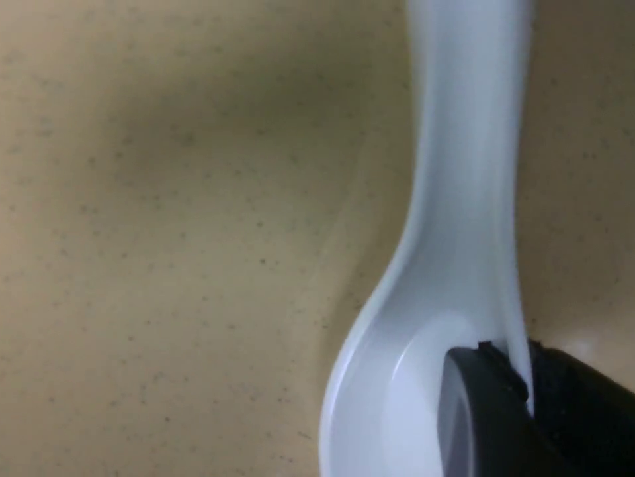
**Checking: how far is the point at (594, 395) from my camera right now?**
Looks like 10.0cm.

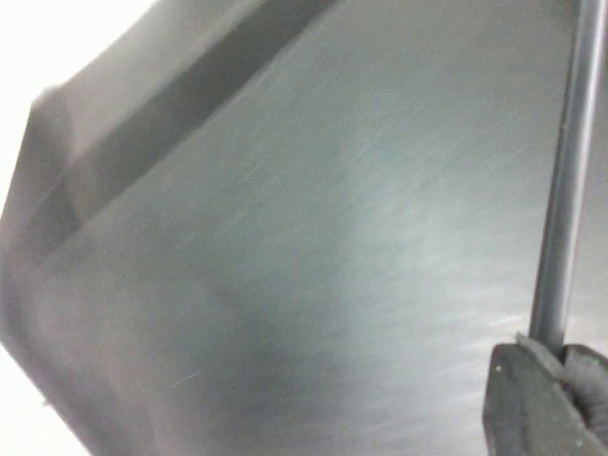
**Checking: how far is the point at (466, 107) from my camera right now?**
Looks like 25.3cm.

